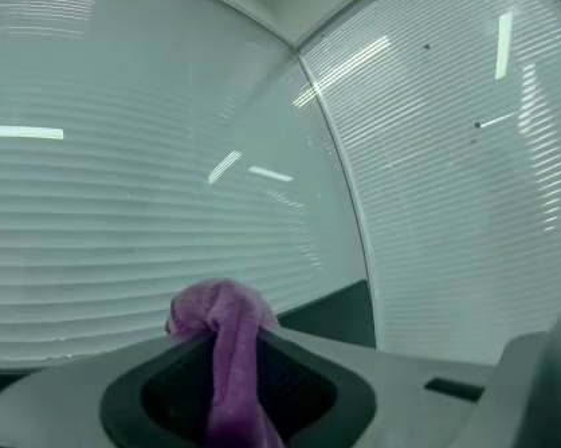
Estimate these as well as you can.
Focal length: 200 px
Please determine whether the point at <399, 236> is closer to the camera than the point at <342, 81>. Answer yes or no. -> yes
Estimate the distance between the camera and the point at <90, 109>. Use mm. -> 198 mm
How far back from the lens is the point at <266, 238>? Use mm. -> 401 mm
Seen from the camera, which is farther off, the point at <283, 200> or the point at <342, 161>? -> the point at <342, 161>
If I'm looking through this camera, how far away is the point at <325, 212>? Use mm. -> 617 mm
